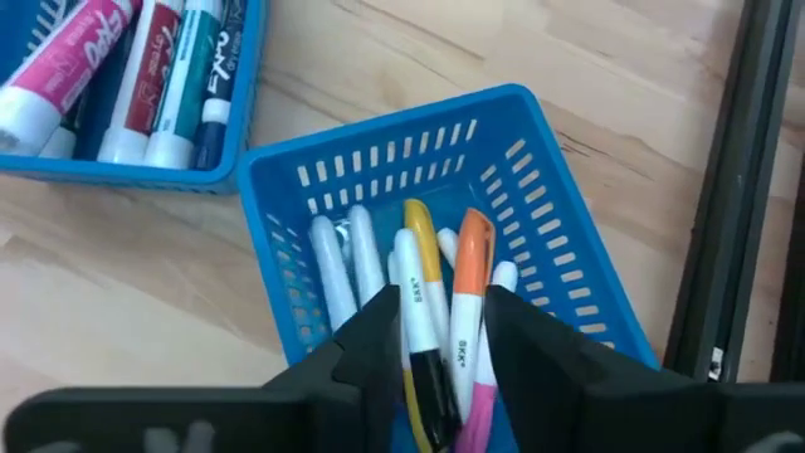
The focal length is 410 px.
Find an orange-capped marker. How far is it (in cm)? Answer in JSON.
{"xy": [476, 234], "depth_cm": 17.5}
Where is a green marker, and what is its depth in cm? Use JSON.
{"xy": [169, 155], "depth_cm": 17.0}
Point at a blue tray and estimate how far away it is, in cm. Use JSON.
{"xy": [462, 152], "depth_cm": 18.2}
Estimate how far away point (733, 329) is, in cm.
18.6
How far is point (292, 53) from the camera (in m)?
0.213
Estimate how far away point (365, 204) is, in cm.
19.2
